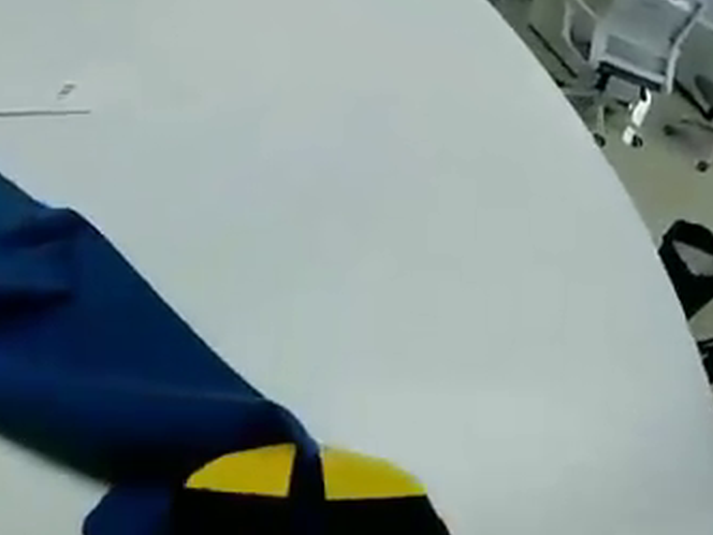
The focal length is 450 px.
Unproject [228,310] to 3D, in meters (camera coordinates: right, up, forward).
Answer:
(-0.061, -0.021, 0.210)

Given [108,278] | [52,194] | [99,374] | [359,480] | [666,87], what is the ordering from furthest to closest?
[666,87] > [52,194] > [108,278] > [99,374] > [359,480]

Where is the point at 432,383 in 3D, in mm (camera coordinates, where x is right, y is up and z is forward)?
(36, -53, 203)

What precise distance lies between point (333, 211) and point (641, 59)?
208.9 centimetres

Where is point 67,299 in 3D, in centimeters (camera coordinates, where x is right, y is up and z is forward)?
(-13.5, -1.8, 18.3)

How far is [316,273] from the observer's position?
0.23 metres

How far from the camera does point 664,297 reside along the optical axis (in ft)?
0.85

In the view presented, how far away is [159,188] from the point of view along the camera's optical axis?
253 millimetres

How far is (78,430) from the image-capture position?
13.5cm

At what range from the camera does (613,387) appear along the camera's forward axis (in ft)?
0.70

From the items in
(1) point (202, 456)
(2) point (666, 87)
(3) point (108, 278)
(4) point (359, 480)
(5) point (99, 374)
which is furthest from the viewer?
(2) point (666, 87)

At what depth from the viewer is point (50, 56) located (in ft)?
1.15

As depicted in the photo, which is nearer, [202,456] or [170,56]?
[202,456]

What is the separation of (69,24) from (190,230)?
40.4 cm

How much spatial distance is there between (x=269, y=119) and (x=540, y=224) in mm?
204

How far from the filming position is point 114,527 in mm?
122

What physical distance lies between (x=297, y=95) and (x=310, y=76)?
36 mm

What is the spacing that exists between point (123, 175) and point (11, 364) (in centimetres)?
14.9

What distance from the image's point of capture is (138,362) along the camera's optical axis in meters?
0.17

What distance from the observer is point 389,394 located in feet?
0.64

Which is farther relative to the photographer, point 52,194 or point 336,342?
point 52,194

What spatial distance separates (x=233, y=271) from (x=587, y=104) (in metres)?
2.42

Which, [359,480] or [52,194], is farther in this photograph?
[52,194]
